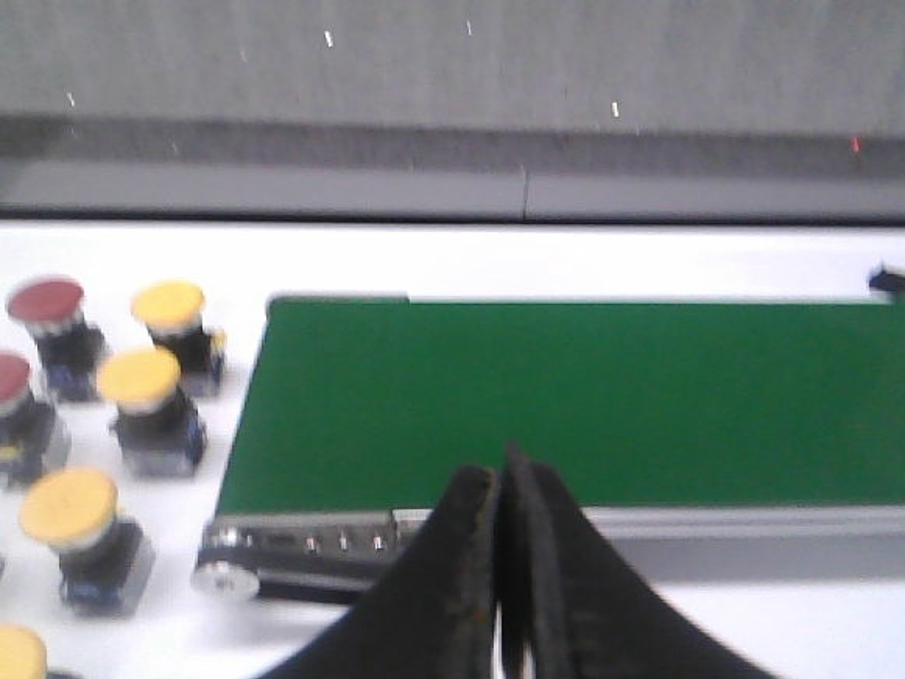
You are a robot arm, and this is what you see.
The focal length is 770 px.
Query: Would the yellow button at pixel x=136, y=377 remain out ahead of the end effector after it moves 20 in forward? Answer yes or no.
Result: no
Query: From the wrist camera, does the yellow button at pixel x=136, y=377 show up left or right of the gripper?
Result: left
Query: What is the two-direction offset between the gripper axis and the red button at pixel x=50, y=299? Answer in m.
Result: 0.237 m to the left / 0.053 m down
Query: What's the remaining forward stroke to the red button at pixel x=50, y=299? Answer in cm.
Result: 30.5 cm
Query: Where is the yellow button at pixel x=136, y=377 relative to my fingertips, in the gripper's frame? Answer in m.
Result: 0.175 m to the left / 0.078 m down / 0.256 m forward
